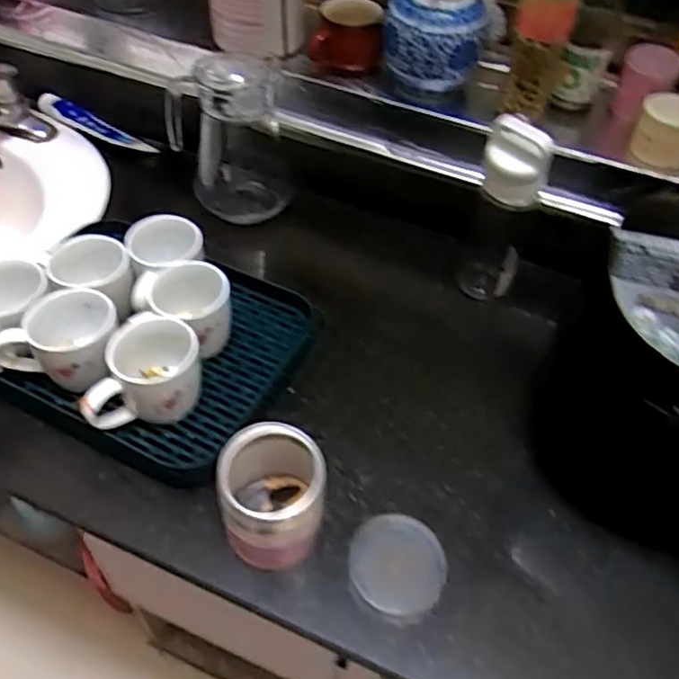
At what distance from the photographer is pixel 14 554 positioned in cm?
124.6

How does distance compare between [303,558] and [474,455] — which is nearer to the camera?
[303,558]

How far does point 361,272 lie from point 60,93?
0.540 metres

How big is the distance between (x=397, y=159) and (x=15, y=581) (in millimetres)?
1030

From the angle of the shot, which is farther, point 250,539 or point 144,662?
point 144,662

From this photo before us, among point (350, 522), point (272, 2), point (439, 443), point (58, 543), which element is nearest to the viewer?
point (350, 522)

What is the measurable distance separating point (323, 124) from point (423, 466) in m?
0.466

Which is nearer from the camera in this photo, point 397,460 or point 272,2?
point 397,460

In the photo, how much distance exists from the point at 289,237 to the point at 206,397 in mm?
315

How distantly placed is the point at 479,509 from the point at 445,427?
9.6cm

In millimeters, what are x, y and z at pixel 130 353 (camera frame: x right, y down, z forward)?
(-205, 13, 629)

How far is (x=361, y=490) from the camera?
62.2 cm

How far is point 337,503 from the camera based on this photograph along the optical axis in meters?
0.612

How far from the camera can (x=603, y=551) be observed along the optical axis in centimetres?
59.4

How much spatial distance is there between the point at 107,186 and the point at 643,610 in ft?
2.851

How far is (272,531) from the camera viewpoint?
0.504 meters

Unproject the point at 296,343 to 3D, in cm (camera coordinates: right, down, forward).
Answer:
(-4.7, 0.4, 69.5)

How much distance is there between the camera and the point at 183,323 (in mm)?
614

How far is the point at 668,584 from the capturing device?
575 mm

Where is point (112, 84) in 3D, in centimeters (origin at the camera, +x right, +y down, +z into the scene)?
(-33.3, -37.7, 91.0)

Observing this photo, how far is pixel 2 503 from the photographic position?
131.0 cm

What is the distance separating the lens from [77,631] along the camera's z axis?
1157 mm

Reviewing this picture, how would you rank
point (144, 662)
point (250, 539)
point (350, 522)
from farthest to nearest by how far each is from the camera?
point (144, 662)
point (350, 522)
point (250, 539)
